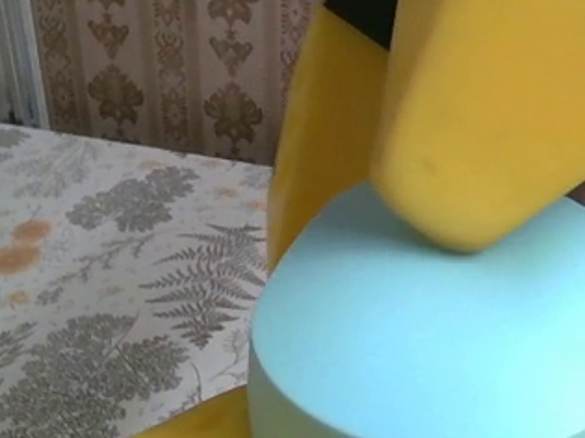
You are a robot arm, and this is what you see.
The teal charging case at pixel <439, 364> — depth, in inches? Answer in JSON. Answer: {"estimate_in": 2.6}
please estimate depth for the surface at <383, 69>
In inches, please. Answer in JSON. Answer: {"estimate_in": 5.7}
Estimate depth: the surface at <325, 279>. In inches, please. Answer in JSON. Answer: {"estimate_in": 3.1}
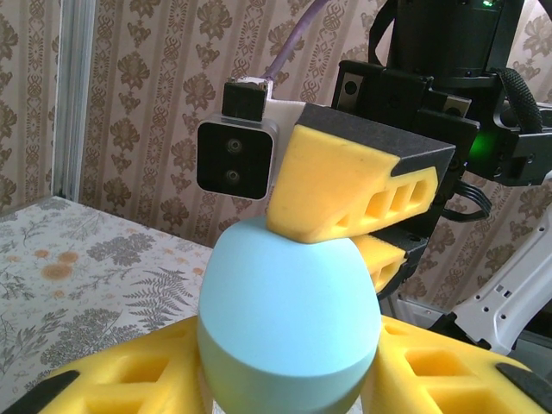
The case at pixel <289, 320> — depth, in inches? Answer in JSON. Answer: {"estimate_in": 2.6}
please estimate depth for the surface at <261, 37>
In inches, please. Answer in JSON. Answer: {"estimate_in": 24.5}
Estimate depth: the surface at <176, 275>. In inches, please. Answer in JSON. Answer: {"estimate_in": 23.2}
